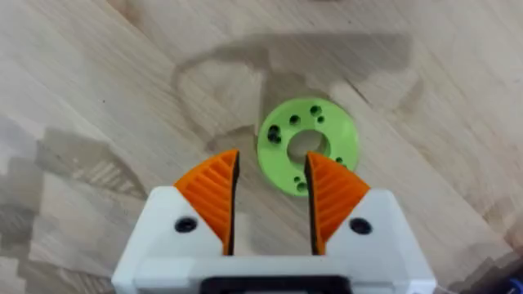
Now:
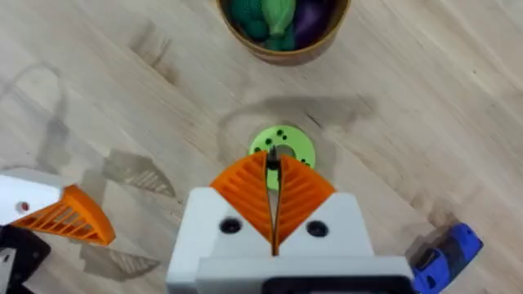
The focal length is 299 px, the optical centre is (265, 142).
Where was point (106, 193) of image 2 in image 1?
[45, 193]
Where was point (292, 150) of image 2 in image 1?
[324, 141]
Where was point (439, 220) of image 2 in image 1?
[518, 239]
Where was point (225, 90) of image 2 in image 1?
[222, 39]
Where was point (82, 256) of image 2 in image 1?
[21, 275]
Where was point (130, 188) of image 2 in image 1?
[80, 186]
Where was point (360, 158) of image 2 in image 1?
[422, 152]
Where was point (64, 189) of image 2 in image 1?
out of view
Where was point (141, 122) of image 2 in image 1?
[90, 89]
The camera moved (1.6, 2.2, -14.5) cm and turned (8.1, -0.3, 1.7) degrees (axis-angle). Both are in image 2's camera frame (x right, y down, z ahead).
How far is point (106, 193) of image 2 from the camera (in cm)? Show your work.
Match in image 1: (45, 193)
Lens distortion: small
With the camera's turn undone = (45, 193) rotated by (-8.1, 0.3, -1.7) degrees = (42, 244)
Shift in x = 42 - 106 = -64 px
Pixels from centre = 42 - 265 = -223 px
Depth = (focal length × move right - pixels from centre × move ahead) / shift = (299 × 1.6 - (-223) × (-14.5)) / (-64) = (478.4 - 3233.5) / (-64) = -2755.1 / (-64) = 43.0 cm
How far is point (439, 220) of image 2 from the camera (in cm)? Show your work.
Match in image 1: (518, 239)
Lens distortion: small
With the camera's turn undone = (518, 239) rotated by (-8.1, 0.3, -1.7) degrees = (539, 281)
Shift in x = 539 - 439 = 100 px
Pixels from centre = 539 - 265 = 274 px
Depth = (focal length × move right - pixels from centre × move ahead) / shift = (299 × 1.6 - 274 × (-14.5)) / 100 = (478.4 - (-3973)) / 100 = 4451.4 / 100 = 44.5 cm
